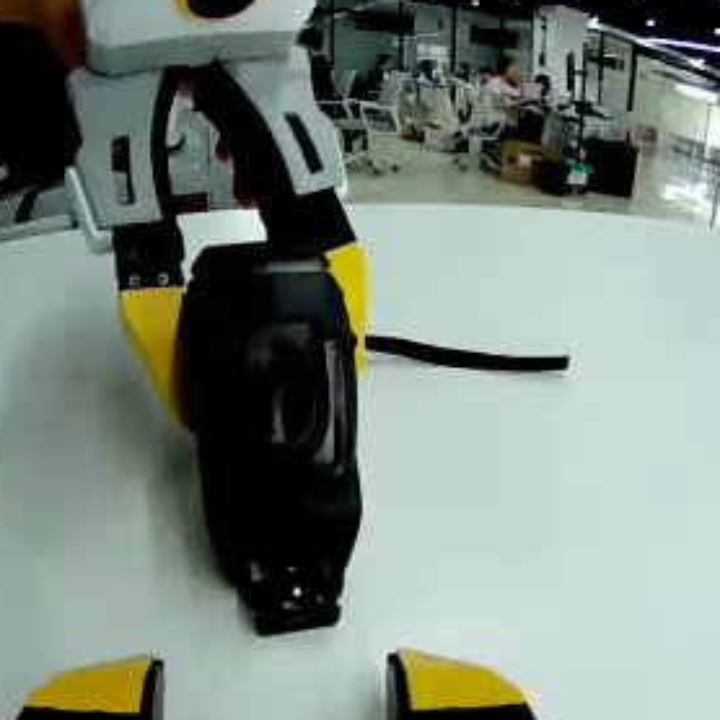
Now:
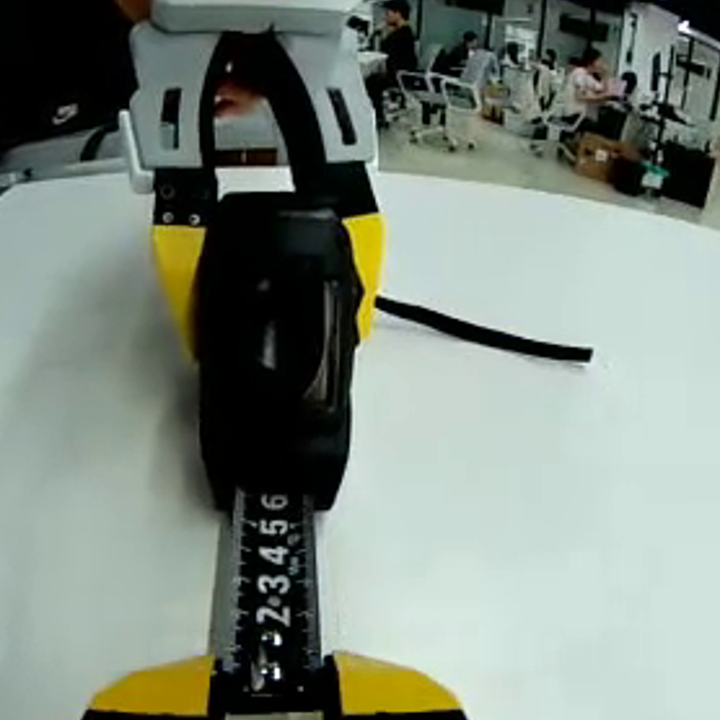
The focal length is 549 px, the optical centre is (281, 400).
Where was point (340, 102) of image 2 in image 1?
[300, 127]
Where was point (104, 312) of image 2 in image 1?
[68, 375]
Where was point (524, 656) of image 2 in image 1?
[562, 666]
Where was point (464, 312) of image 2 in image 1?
[435, 337]
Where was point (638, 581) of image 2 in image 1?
[654, 572]
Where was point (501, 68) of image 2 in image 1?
[417, 87]
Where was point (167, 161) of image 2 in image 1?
[125, 218]
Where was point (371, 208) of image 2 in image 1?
[348, 238]
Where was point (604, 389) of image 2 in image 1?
[583, 391]
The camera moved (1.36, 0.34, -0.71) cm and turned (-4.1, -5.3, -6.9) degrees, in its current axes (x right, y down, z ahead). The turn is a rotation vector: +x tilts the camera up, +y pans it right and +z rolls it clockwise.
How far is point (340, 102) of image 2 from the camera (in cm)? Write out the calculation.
In image 1: (300, 127)
Lens distortion: too large to triangulate
Estimated depth: about 19.2 cm
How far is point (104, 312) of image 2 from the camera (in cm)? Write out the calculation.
In image 1: (68, 375)
Lens distortion: too large to triangulate
Estimated depth: about 27.6 cm
